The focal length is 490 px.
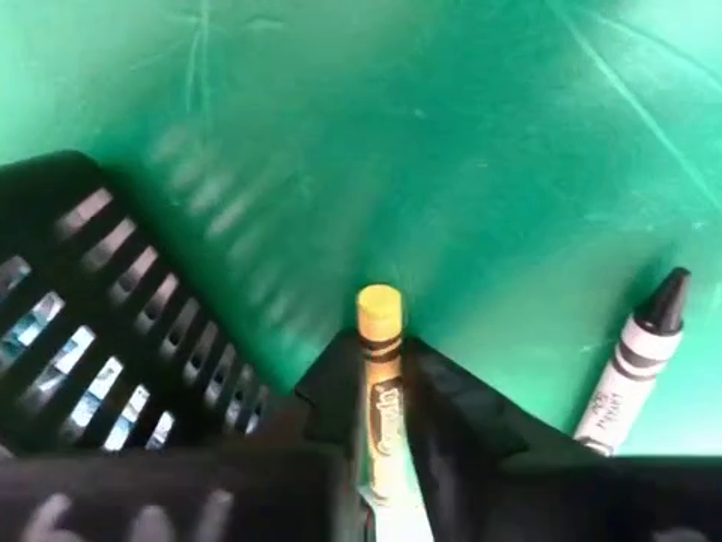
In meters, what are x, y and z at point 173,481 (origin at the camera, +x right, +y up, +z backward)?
(-0.014, -0.016, -0.036)

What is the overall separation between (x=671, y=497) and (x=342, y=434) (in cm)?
4.5

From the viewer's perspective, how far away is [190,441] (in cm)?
9.3

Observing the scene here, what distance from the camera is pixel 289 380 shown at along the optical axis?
11.6cm

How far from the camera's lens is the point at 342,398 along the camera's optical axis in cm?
7.6

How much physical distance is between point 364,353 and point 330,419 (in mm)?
34

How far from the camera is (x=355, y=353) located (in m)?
0.094

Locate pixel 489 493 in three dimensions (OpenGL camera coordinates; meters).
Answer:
(0.019, -0.032, -0.072)

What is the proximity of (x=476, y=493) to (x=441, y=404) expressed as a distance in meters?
0.016

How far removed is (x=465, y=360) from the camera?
8.8 centimetres

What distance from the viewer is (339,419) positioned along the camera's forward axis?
0.071 m

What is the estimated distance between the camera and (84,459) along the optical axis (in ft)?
0.118

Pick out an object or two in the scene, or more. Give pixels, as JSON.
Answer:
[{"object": "yellow crayon", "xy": [378, 362]}, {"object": "grey crayon", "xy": [630, 362]}]

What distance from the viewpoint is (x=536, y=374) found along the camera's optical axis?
10.3 cm
